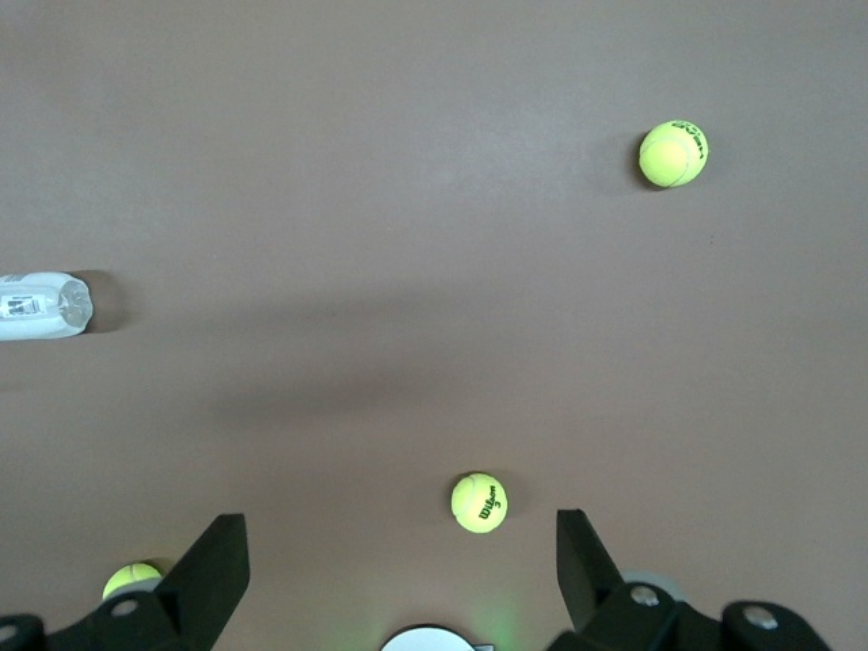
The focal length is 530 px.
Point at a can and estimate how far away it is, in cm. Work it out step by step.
Pixel: (41, 307)
Opposite edges: (45, 273), (48, 338)
Size in pixels = √((48 − 45)² + (338 − 273)²) = 65 px
True size ≈ 7.2 cm
Depth = focal length × true size / size in pixels = 530 × 7.2 / 65 = 58.7 cm
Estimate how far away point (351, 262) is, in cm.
61.2
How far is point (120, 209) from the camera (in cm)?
60.2
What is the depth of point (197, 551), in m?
0.126
